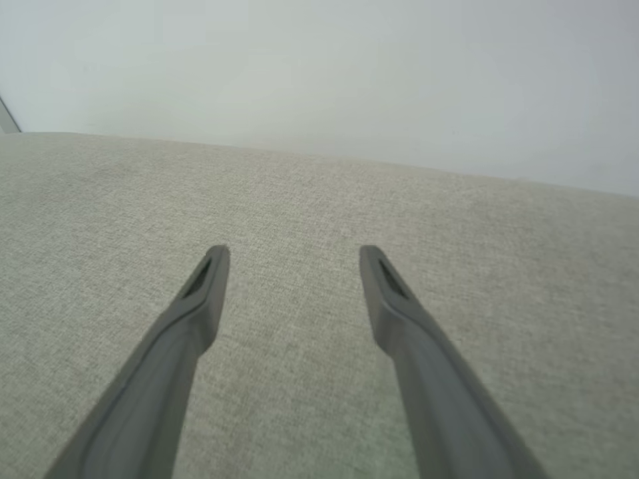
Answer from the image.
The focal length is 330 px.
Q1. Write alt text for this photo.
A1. Two grey gripper fingers reach over an empty, speckled grey surface with a pale background behind it.

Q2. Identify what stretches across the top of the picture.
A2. It is a plain, pale surface that looks like a wall.

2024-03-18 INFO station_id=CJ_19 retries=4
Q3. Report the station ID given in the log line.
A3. CJ_19

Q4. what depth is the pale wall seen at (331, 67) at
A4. 0.414m.

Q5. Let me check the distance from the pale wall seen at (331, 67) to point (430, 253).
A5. 0.329m.

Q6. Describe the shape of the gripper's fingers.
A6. They are long and narrow, tapering to rounded tips.

